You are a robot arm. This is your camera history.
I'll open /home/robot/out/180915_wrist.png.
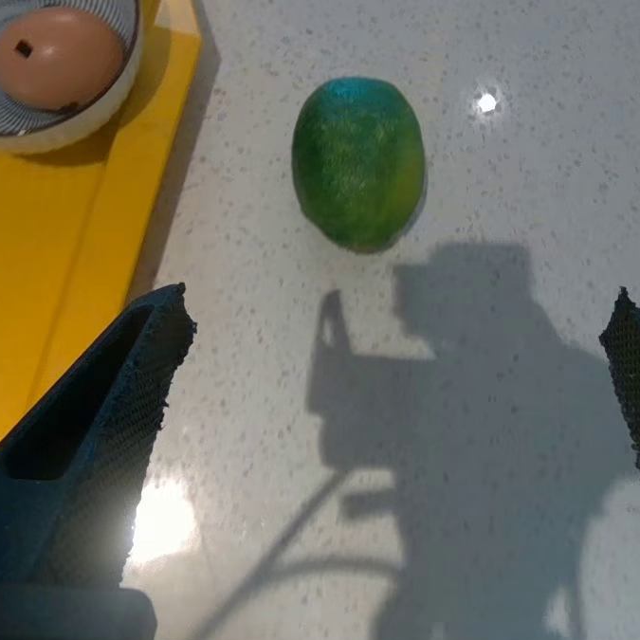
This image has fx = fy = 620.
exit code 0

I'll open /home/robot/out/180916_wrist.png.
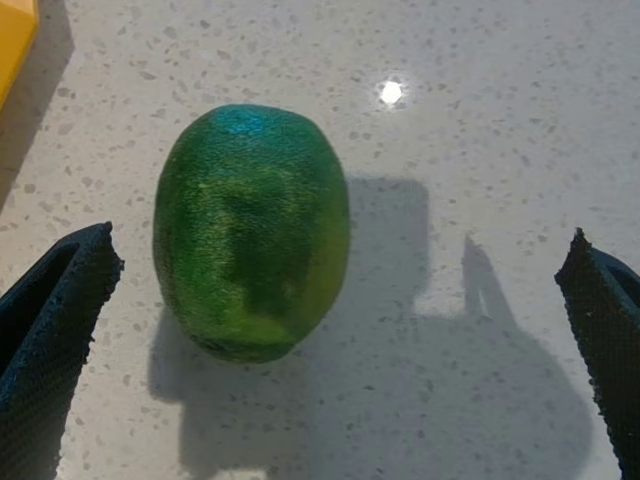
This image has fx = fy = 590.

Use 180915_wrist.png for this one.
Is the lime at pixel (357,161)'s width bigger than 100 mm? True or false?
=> false
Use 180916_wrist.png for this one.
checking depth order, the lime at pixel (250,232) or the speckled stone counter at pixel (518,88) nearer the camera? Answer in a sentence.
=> Comparing the lime at pixel (250,232) with the speckled stone counter at pixel (518,88), the nearer to the camera is the lime.
